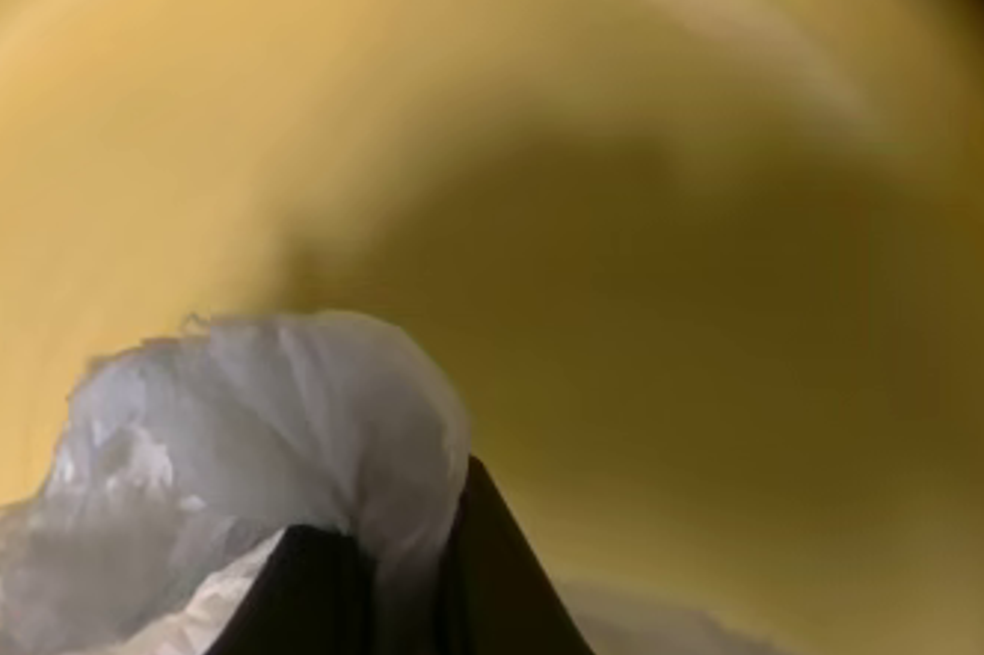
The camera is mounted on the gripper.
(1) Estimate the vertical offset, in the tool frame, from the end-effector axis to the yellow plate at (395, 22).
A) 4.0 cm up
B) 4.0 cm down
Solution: A
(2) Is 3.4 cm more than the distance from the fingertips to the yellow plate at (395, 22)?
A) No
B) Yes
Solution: A
